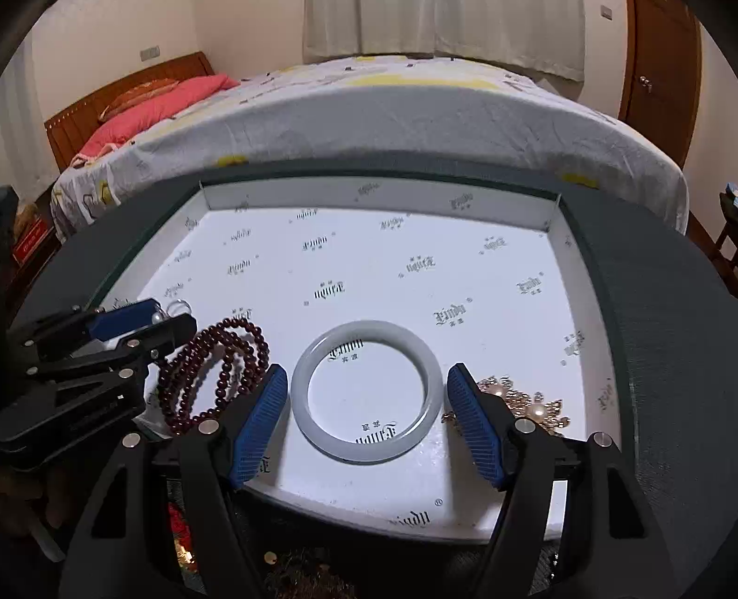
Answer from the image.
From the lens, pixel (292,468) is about 0.108 m away.
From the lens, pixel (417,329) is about 0.150 m away.
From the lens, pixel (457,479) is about 0.100 m away.
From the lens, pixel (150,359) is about 0.110 m away.
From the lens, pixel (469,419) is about 0.089 m away.
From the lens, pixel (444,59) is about 1.121 m away.
